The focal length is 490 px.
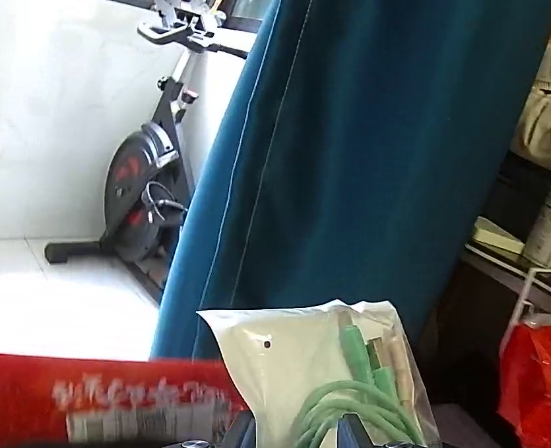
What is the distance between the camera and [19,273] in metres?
1.613

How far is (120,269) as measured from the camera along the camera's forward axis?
1855 millimetres

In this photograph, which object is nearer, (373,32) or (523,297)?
(373,32)

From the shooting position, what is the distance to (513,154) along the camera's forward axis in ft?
2.088

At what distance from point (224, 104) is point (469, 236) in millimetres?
1216

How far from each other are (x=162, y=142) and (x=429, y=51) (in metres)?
1.336

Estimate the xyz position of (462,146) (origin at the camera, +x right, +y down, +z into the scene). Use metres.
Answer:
(0.182, -0.081, 0.460)

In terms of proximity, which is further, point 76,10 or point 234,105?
point 76,10

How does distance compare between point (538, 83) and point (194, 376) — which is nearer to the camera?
point (194, 376)

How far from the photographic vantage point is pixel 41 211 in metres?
1.867

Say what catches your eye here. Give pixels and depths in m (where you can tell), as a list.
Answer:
- exercise bike (152, 170): 1.606 m
- teal curtain (369, 92): 0.445 m
- coiled green cable (324, 441)

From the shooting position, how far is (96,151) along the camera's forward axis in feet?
6.341

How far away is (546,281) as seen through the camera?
0.507 meters

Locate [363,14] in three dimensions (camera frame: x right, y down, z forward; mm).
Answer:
(77, -194, 419)

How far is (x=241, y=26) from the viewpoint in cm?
202.1

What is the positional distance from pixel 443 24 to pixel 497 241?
269 millimetres

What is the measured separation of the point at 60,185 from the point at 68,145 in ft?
0.540

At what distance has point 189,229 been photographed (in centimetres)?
51.0
